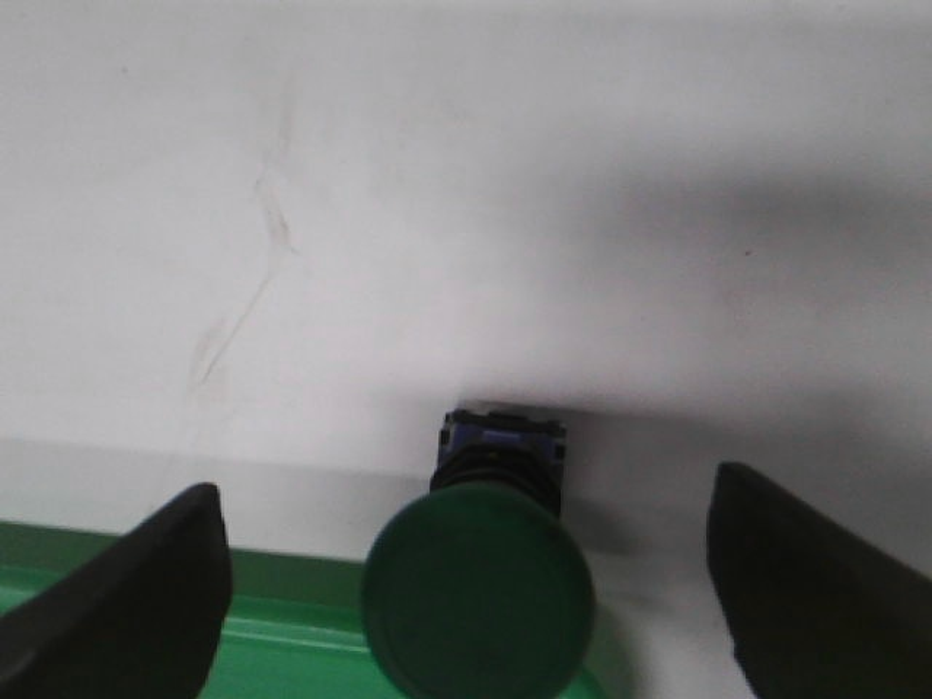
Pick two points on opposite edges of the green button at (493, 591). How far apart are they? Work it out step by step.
Physical size ≈ 3.9 cm
Opposite edges: (363, 591), (591, 591)
Size in pixels = 591 − 363 = 228 px
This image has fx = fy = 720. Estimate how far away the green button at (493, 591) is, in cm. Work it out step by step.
Depth = focal length × physical size ÷ size in pixels = 720 × 3.9 ÷ 228 = 12.3 cm
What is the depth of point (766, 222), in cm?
18.7
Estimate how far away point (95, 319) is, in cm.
20.8
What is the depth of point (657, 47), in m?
0.188
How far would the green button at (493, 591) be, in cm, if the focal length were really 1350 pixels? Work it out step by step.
Depth = focal length × physical size ÷ size in pixels = 1350 × 3.9 ÷ 228 = 23.1 cm
